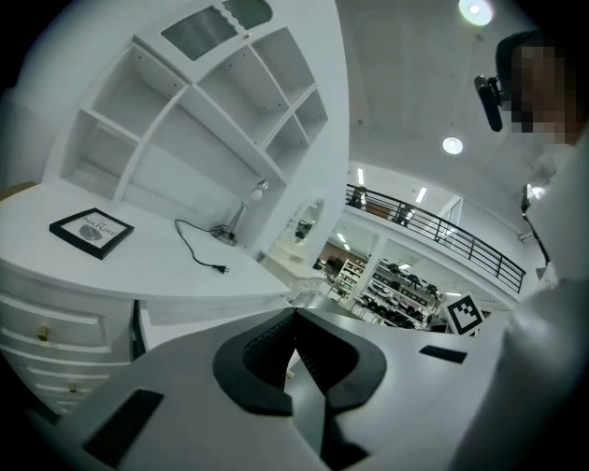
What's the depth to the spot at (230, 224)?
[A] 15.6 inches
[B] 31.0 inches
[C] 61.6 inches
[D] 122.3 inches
[B]
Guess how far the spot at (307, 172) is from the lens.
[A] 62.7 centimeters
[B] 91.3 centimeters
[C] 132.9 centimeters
[C]
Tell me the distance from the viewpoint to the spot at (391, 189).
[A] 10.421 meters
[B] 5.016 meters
[B]
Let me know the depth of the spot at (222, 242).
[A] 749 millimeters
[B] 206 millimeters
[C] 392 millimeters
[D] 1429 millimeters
[A]
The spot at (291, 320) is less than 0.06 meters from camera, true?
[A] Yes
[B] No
[B]
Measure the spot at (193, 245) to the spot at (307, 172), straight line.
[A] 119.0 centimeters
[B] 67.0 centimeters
[A]
